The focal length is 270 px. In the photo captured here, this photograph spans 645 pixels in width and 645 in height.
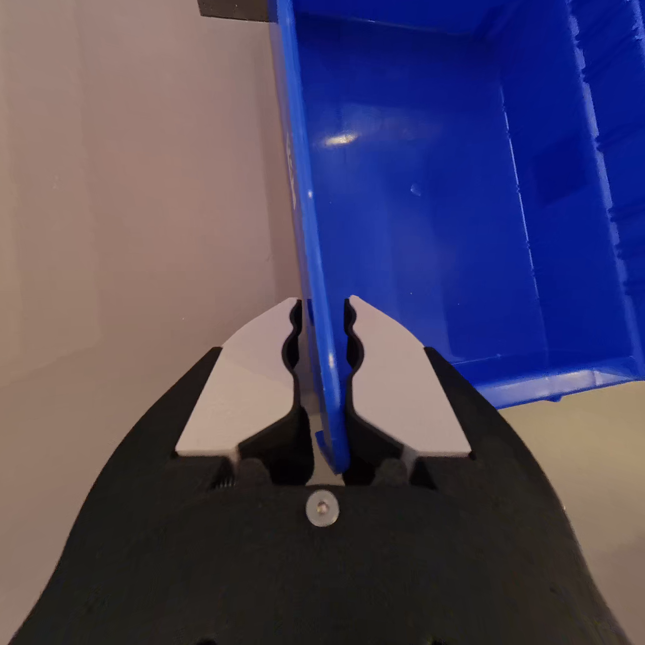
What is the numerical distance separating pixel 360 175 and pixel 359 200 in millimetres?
18

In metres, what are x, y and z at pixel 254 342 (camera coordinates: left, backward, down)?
(0.024, -0.095, 0.007)

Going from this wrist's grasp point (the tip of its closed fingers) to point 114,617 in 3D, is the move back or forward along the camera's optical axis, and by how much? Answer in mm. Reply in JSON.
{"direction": "back", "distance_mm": 105}

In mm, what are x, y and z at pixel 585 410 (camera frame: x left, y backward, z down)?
(-213, -219, 71)

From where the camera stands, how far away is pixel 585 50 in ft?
0.567

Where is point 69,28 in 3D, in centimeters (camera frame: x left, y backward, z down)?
(15.0, -16.0, -17.4)

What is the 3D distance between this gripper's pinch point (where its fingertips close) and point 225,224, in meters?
0.085

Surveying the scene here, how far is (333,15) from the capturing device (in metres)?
0.194

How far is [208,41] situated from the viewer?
17.8 cm

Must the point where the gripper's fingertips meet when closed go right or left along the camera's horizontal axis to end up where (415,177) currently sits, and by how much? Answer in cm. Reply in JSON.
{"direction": "right", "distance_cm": 6.8}

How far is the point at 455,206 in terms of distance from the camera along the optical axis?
0.206 m

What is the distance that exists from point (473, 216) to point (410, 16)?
0.157 meters

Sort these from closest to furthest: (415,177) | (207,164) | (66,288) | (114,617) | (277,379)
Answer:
1. (114,617)
2. (277,379)
3. (66,288)
4. (207,164)
5. (415,177)

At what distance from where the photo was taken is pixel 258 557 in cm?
4.3

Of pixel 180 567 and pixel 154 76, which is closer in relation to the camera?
pixel 180 567

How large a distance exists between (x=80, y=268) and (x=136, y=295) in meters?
0.032

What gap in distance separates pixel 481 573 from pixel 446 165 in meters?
0.240

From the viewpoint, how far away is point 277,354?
0.090 m

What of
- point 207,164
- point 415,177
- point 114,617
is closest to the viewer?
point 114,617

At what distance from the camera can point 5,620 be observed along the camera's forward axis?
0.132 metres

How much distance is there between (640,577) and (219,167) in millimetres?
444

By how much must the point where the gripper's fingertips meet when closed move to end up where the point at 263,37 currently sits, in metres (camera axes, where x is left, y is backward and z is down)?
(0.041, -0.043, -0.185)

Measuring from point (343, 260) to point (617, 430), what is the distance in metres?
0.268

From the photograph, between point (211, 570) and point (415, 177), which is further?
point (415, 177)

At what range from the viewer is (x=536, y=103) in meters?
0.205

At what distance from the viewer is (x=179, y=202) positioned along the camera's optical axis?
0.166m
